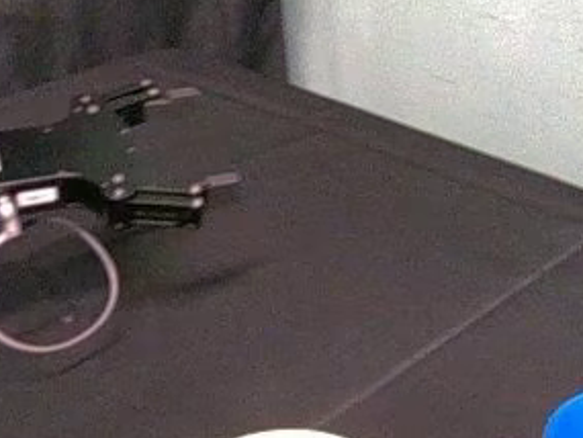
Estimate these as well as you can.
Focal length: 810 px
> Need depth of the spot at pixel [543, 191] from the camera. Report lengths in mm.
It's about 610 millimeters away.
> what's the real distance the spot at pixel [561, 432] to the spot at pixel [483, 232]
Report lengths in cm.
approx 29.5 centimeters
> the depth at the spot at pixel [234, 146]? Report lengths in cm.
Its depth is about 71.5 centimeters.
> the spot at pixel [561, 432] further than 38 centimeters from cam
no
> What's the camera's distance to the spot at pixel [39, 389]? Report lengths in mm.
It's roughly 446 millimeters from the lens.
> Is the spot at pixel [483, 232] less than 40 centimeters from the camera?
no
